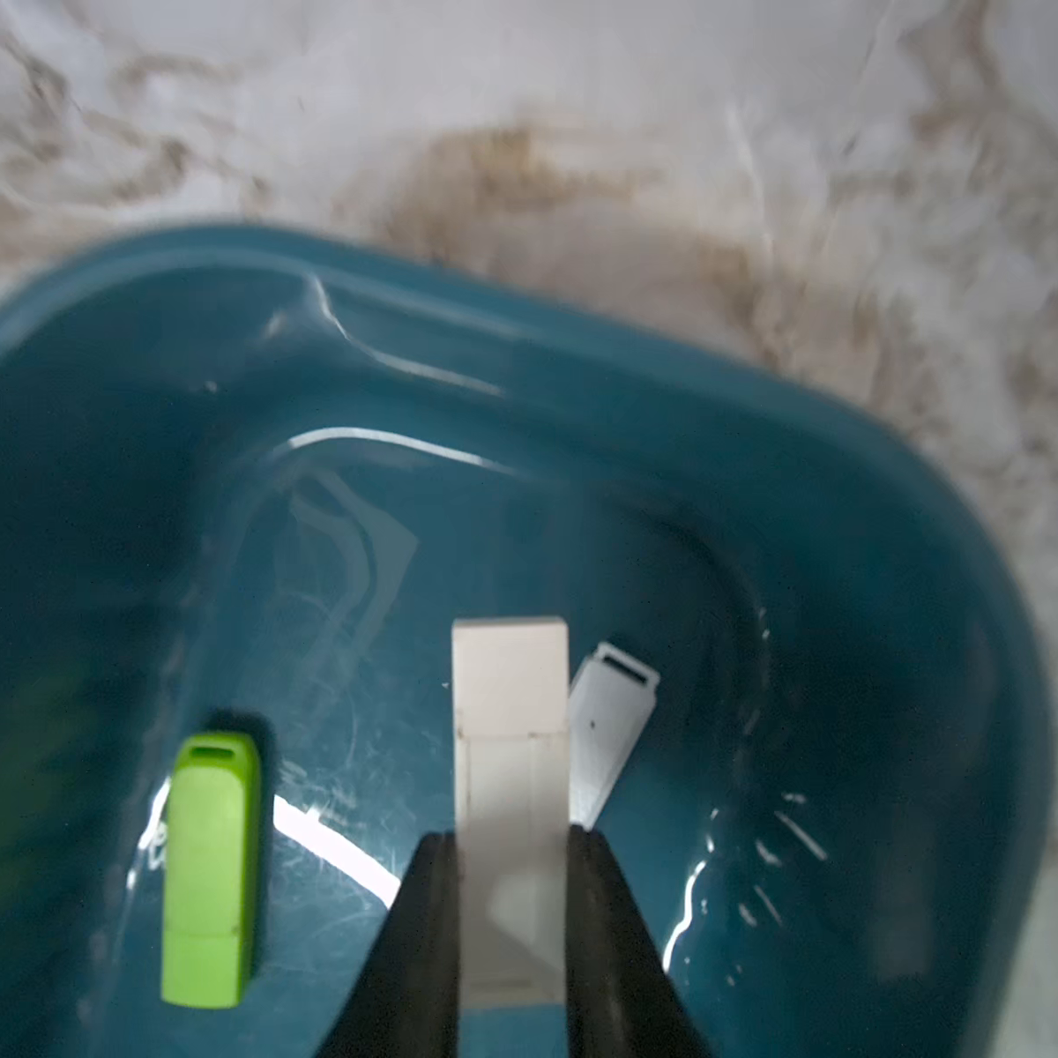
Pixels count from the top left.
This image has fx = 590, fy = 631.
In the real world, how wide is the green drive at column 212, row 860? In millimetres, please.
21 mm
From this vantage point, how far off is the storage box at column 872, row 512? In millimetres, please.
85 mm
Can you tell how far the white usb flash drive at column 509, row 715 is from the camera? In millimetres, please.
88 mm
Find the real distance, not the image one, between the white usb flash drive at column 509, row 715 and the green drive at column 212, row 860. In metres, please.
0.094 m
